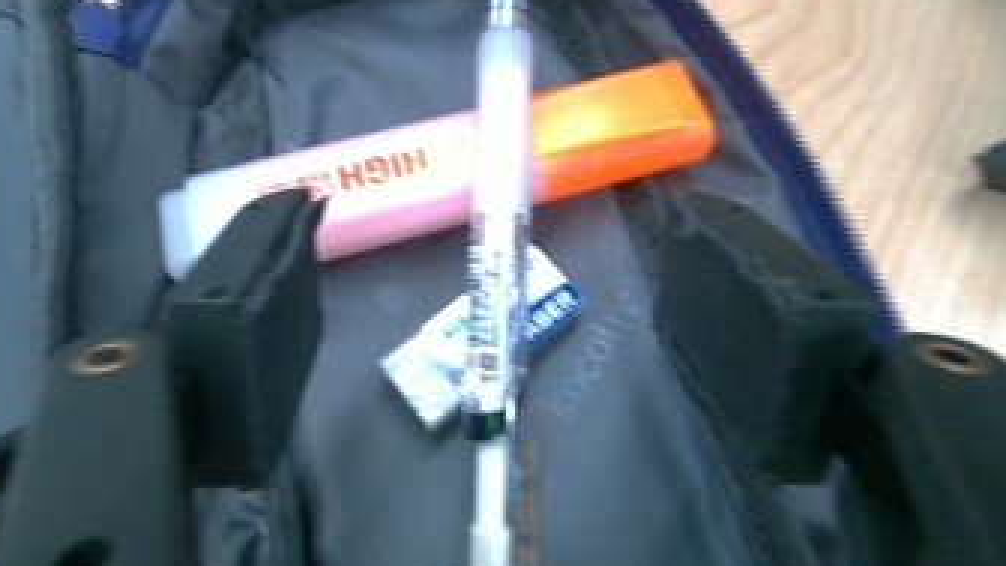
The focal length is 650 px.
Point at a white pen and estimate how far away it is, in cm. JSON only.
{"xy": [504, 55], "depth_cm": 13.9}
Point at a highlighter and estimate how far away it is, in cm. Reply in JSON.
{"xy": [624, 124], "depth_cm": 13.9}
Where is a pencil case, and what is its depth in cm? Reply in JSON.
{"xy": [791, 453], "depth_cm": 7.8}
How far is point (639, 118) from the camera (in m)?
0.140
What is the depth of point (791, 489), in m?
0.130
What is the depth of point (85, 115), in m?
0.134
